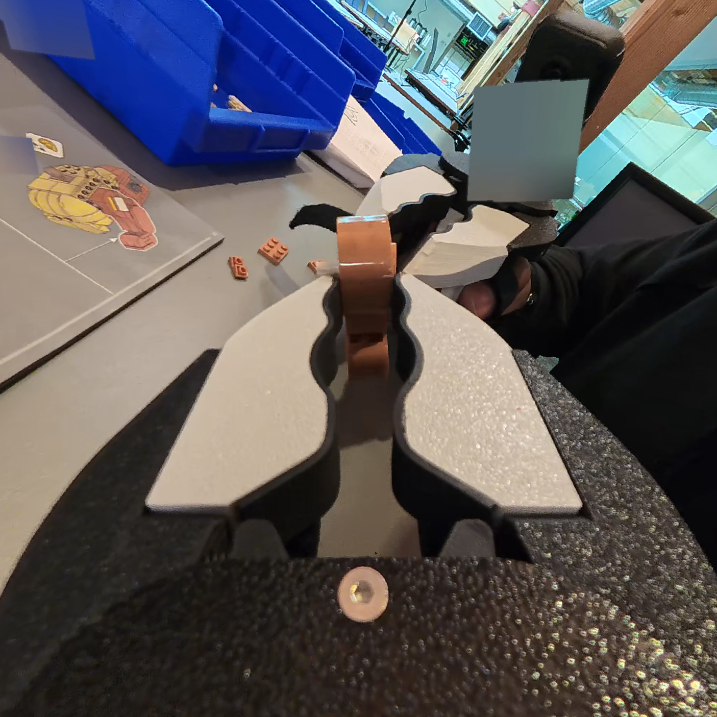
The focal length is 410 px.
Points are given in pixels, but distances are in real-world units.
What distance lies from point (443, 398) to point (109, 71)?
318mm

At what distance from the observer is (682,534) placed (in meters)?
0.062

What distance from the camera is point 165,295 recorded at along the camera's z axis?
208 mm

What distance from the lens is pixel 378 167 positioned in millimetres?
483

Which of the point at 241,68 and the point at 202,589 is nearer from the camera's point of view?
the point at 202,589

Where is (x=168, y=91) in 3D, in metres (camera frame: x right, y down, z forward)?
(-0.119, -0.170, 0.242)

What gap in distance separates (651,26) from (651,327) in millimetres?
1592

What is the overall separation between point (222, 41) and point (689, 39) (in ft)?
5.452

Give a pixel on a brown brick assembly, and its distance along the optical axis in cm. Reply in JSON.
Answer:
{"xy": [365, 281], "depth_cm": 12.2}

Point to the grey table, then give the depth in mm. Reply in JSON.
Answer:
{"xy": [39, 434], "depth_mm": 142}

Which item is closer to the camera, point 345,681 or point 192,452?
point 345,681

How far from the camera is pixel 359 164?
460 mm

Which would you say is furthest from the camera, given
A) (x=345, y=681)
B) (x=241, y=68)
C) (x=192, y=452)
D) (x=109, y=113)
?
(x=241, y=68)

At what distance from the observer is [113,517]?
0.213ft

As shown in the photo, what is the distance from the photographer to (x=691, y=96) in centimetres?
377.1

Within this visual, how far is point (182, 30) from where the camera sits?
217 mm

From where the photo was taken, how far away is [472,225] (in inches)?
7.08

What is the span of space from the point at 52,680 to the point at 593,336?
38.4 cm

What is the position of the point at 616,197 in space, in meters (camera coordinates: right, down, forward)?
(0.553, -0.354, 0.829)
